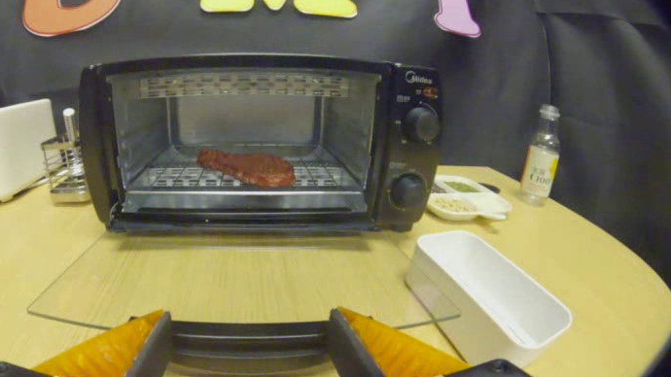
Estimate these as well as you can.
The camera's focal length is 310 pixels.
### ok so the toaster oven at (258, 140) and the surface at (337, 320), which one is further away from the camera in this shot
I'd go with the toaster oven at (258, 140).

### ok so the door handle at (250, 344) and the surface at (23, 266), which one is further away from the camera in this shot
I'd go with the surface at (23, 266).

### ok so the surface at (377, 156) and the surface at (141, 1), which one is further away from the camera in this shot
I'd go with the surface at (141, 1).

### ok so the surface at (445, 134) and the surface at (282, 91), which one is further away from the camera in this shot
I'd go with the surface at (445, 134).

